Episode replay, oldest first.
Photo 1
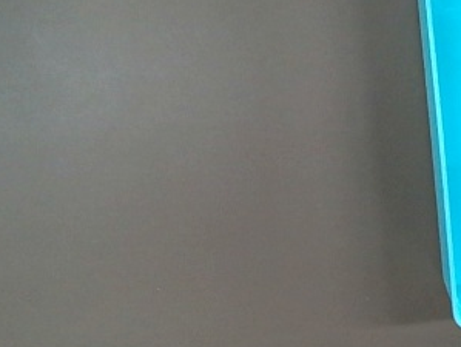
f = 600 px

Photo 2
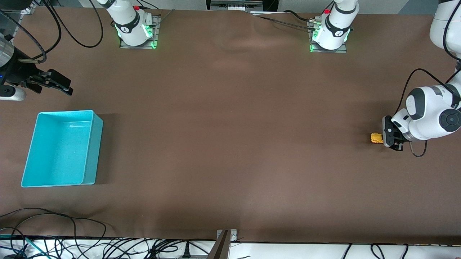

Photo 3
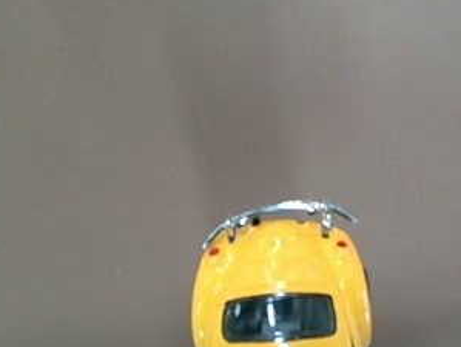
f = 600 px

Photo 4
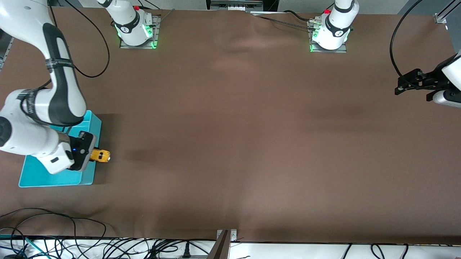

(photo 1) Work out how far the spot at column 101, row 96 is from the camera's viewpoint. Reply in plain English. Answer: About 601 mm.
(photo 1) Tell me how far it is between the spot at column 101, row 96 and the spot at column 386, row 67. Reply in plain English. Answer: Estimated: 271 mm.
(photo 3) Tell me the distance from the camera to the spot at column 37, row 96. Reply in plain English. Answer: Somewhere near 348 mm.
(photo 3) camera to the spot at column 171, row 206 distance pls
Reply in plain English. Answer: I'd say 333 mm.
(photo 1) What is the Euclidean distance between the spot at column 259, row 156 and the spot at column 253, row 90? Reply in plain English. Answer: About 62 mm, straight-line.
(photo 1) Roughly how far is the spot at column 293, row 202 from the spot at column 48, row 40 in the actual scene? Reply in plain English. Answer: 277 mm or so.
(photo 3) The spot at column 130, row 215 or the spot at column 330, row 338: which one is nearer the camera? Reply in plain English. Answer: The spot at column 330, row 338 is closer to the camera.
